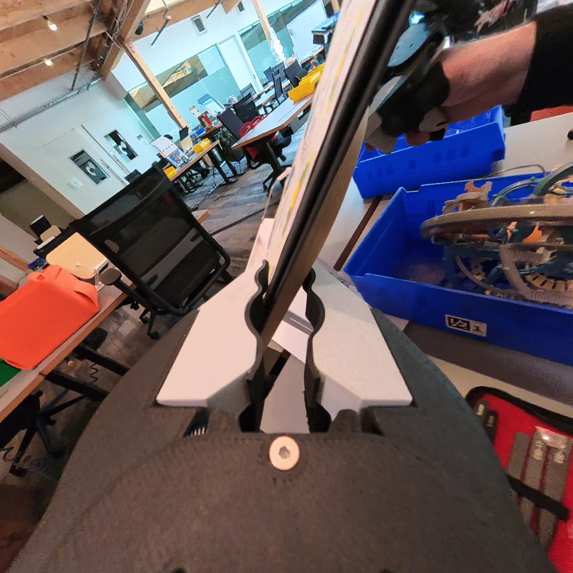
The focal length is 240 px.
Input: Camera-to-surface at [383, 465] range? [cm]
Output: approximately 4.7 centimeters
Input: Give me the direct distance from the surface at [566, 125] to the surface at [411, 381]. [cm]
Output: approximately 74.8 centimeters
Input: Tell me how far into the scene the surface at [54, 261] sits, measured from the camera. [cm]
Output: approximately 136.6 centimeters
